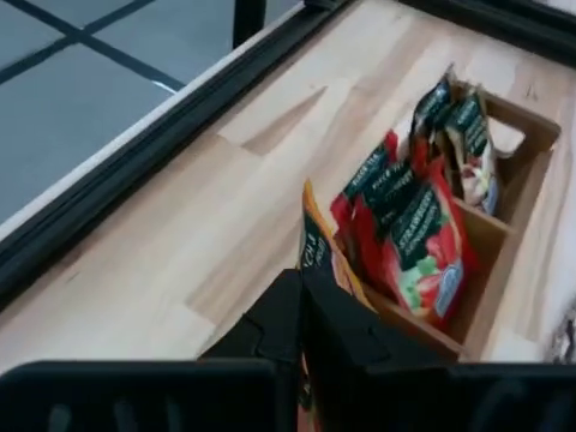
### Between the tray at (515,156) and the spot at pixel (461,233), what's closest to the camera?
The spot at pixel (461,233)

### Can you estimate how far the spot at pixel (370,142) is from the spot at pixel (226,195) in cm?
About 12.4cm

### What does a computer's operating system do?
It manages the computer's hardware and lets other programs run on it.

### Estimate the true distance between the spot at pixel (415,121) and the tray at (515,156). Use cm.
About 8.2cm

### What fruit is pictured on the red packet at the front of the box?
Strawberry

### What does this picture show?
It shows a dark gripper reaching over a wooden table beside a compartment box of colourful sachets.

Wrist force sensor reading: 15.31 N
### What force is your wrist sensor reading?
My wrist force sensor is reading 15.31 N.

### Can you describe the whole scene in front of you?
A light wooden tabletop with a dark frame along its edges holds an open box with compartments. Several colourful sachets stand in the box, and another orange and dark one is by the dark gripper at the bottom of the view. Beyond the table's edge, a grey tiled floor with dark lines can be seen.

